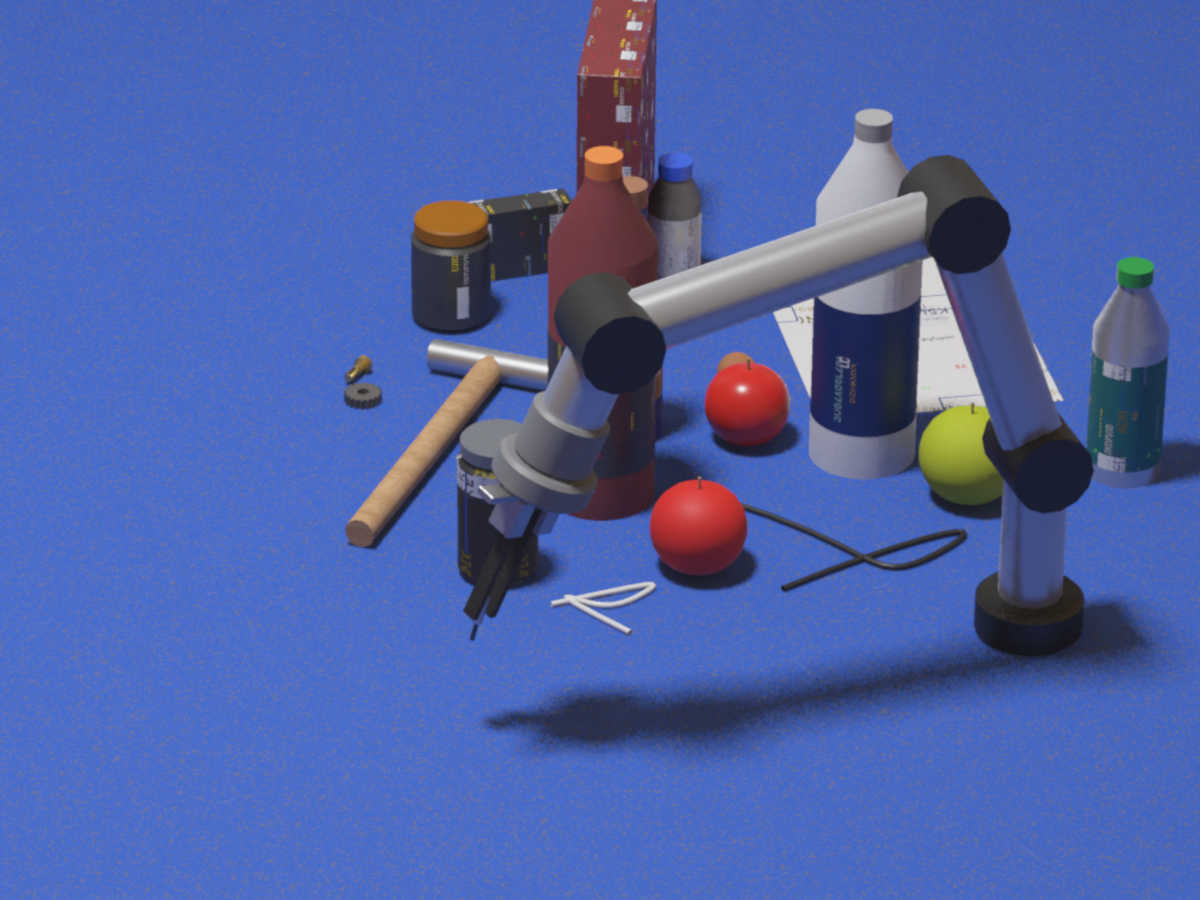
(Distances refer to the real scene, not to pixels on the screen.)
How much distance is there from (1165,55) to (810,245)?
4.059 ft

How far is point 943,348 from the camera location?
187.25 inches

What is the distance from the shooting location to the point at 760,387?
457.2cm

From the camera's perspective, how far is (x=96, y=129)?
5105 mm

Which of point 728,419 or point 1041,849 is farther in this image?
point 728,419

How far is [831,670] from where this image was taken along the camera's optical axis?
430.6 centimetres

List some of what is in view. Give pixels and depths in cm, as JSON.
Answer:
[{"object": "bolt", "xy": [359, 367], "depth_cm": 469.7}, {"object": "bottle", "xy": [1128, 381], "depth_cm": 450.3}]

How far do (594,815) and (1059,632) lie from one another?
42.9 centimetres

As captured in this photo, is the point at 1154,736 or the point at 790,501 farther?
the point at 790,501

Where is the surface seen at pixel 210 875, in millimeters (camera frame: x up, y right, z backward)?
(-312, -285, -4056)

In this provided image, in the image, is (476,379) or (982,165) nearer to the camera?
(476,379)

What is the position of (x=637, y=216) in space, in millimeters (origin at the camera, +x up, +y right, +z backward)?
(186, 30, -4400)

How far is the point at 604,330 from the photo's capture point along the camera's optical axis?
13.267ft

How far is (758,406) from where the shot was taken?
14.987 ft

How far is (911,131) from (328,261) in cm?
59.0

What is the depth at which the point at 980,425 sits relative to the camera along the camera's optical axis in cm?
448.9

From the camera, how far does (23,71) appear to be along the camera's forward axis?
520.9 cm

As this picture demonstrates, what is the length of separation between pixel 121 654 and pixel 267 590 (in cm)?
14.6
